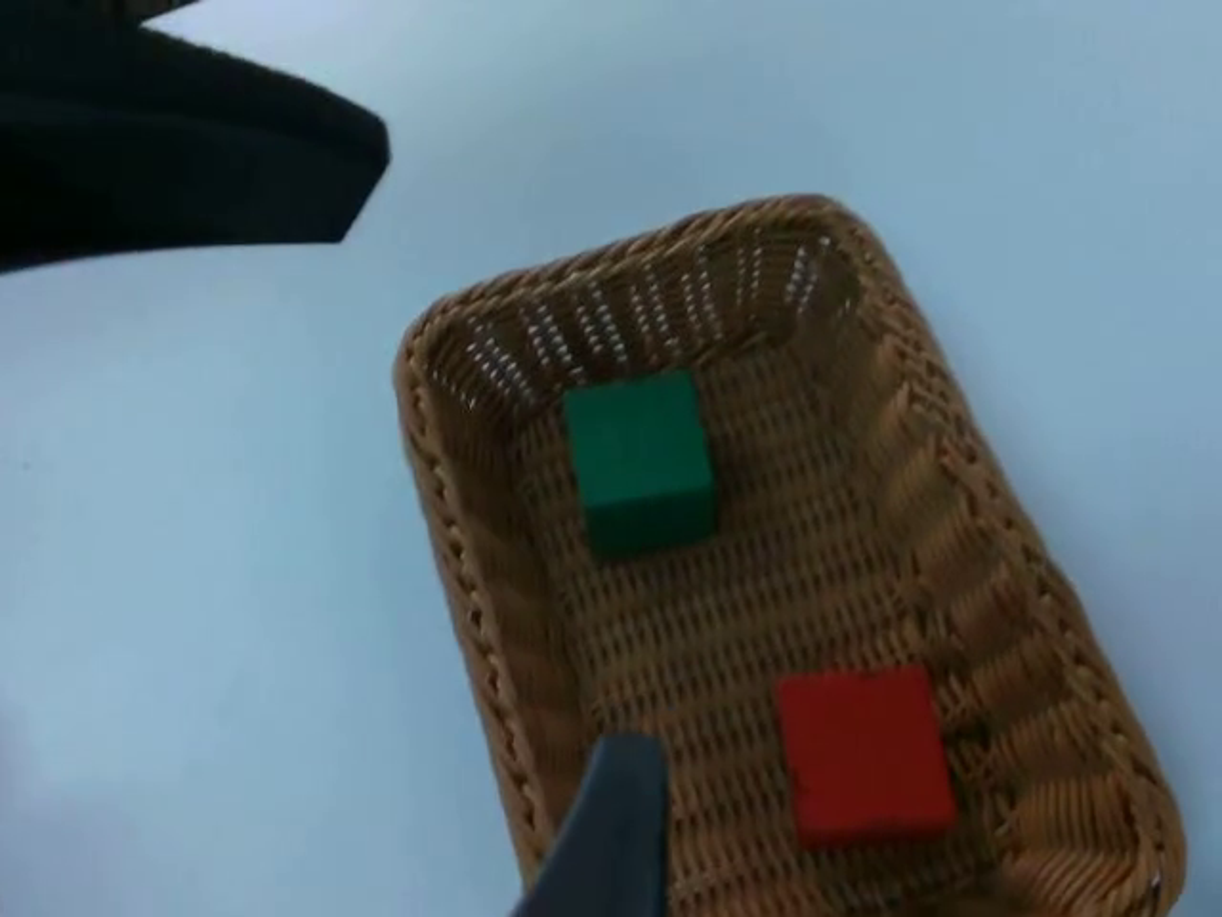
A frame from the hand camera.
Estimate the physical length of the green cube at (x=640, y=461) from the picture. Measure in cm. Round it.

about 7 cm

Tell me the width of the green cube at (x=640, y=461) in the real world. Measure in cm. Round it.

about 5 cm

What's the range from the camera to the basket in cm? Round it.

about 42 cm

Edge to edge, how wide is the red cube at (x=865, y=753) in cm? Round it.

about 5 cm

